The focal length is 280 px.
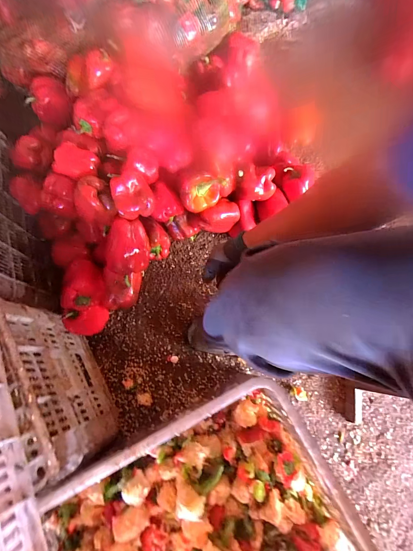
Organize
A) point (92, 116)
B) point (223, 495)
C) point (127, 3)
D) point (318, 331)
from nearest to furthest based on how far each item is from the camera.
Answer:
point (318, 331) < point (223, 495) < point (92, 116) < point (127, 3)

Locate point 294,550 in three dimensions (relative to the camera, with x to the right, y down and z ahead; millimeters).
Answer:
(158, 494, 498)

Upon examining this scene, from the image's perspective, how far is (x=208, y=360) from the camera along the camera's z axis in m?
0.704

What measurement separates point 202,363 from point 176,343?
8.4cm

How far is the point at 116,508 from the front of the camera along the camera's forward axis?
0.486 m

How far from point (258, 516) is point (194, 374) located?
299mm

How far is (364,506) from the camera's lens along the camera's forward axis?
602 mm

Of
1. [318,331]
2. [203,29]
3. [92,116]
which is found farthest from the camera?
[203,29]

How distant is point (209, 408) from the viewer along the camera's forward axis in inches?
16.47

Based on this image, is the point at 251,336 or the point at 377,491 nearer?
the point at 251,336

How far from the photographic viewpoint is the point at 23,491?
38.6cm

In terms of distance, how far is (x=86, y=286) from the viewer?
0.611m

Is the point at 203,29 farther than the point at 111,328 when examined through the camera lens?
Yes

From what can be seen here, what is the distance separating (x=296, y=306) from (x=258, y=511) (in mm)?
475

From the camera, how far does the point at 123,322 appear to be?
0.752 meters

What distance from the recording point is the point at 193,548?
1.477 feet

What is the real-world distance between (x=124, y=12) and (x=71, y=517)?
1.125m

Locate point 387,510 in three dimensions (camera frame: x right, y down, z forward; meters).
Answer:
(0.393, 0.510, 0.603)

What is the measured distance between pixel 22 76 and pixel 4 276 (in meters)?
0.588

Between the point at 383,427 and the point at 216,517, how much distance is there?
437 millimetres

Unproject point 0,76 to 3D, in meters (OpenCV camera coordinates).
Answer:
(-0.601, -0.579, 0.808)

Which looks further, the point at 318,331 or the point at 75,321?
the point at 75,321

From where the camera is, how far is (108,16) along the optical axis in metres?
0.704
